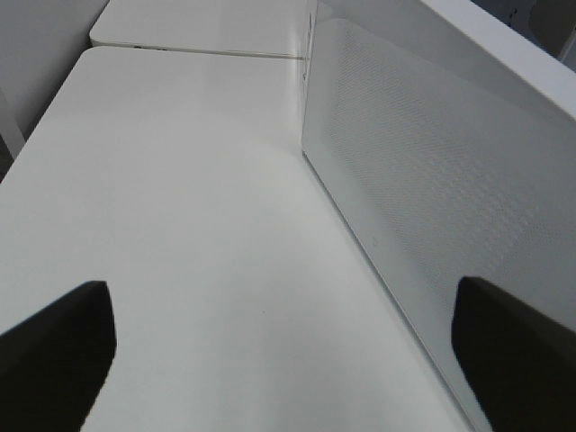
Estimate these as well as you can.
The spot at pixel (486, 192) is how far from the camera, in cm? around 25.6cm
Depth to the spot at pixel (535, 148), please. Use cm. around 21.7cm
Range to the spot at pixel (261, 184), in cm? around 48.7cm
